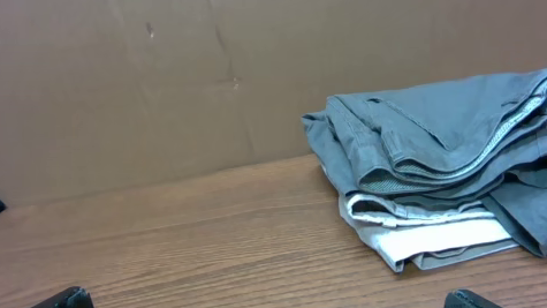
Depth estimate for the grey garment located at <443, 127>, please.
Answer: 425 mm
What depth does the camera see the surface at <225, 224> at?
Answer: 495 mm
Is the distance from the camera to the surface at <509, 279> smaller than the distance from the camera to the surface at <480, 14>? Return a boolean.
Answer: true
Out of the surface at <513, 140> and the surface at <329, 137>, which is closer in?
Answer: the surface at <513, 140>
